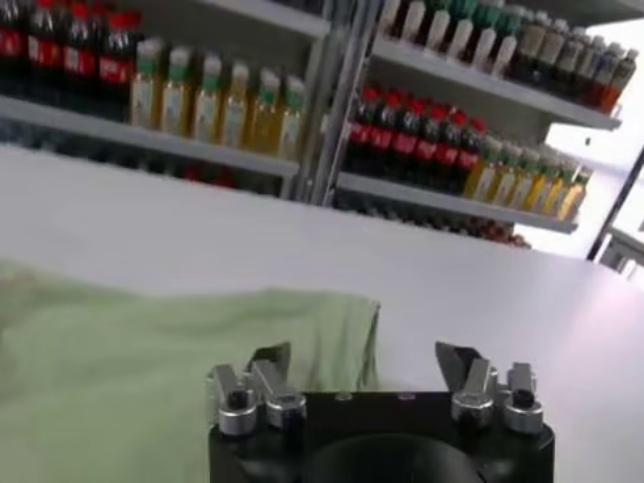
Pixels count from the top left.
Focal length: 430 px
which of pixel (339, 218) and pixel (426, 99) does the camera see from farther away
pixel (426, 99)
Check whether pixel (579, 247) lies at a greater depth than pixel (148, 55). True or false?
true
How far back from the lens is pixel (445, 49)? Give it in millimeters.
around 1190 millimeters
Compare the depth of pixel (138, 456) and pixel (319, 293). Which is farther?
pixel (319, 293)
Tell me the distance between pixel (445, 49) and pixel (426, 99). Give it in millimeters.
around 280 millimeters
What is the distance between pixel (138, 456) and pixel (148, 55), measured point to point? Give it in millimeters.
around 1018 millimeters
Judging from the image, how far is pixel (319, 293) from pixel (339, 218)? Give it in millimeters.
around 257 millimeters
